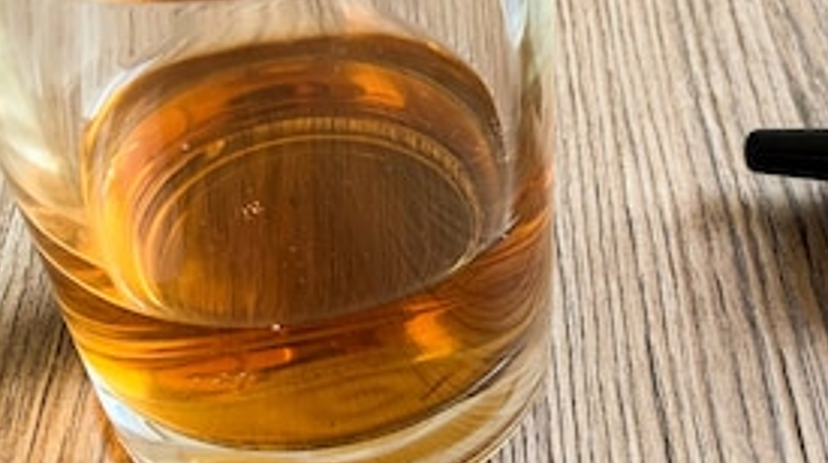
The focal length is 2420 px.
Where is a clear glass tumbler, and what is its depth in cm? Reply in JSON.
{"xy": [260, 64], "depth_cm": 32.5}
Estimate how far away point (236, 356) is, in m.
0.314
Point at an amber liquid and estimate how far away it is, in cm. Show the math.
Position in the image: (305, 245)
Edges: (58, 281), (546, 202)
Span in pixels = √((546 - 58)² + (281 - 202)²) = 494 px
Real span ≈ 6.6 cm
Depth = focal length · real span / span in pixels = 2420 · 6.6 / 494 = 32.3 cm
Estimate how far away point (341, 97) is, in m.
0.331
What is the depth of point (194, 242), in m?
0.328
